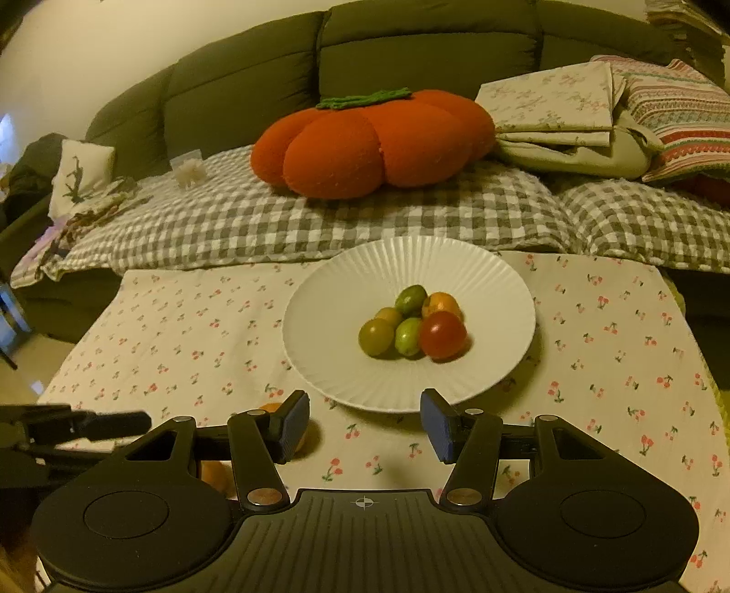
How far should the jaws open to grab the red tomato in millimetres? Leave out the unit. 37
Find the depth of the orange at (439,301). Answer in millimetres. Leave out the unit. 277
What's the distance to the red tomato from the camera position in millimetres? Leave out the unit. 247
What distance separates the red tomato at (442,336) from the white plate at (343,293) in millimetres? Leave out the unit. 116
